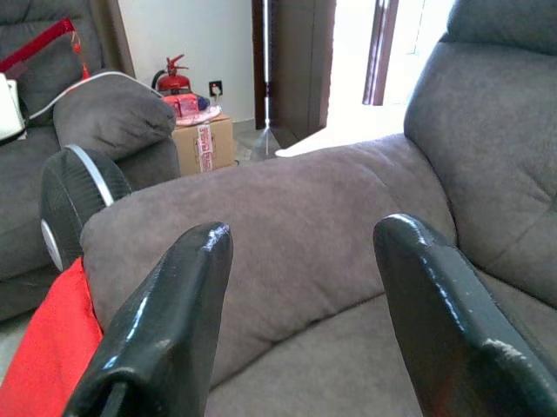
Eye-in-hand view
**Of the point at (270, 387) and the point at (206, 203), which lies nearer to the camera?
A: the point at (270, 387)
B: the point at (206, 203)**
A

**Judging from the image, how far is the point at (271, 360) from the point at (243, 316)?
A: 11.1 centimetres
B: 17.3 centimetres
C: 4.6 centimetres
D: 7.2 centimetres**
D

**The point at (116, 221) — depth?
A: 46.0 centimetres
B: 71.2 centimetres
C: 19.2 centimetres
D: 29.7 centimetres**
A

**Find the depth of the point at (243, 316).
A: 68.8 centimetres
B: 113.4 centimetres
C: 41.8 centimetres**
C

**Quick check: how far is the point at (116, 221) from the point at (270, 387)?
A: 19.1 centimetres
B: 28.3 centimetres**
B

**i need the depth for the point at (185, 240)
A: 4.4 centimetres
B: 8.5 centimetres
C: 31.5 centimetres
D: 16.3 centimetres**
B

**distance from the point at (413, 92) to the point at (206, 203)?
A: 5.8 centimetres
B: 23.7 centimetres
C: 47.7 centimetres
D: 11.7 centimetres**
C

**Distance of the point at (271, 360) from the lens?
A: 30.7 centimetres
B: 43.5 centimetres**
B

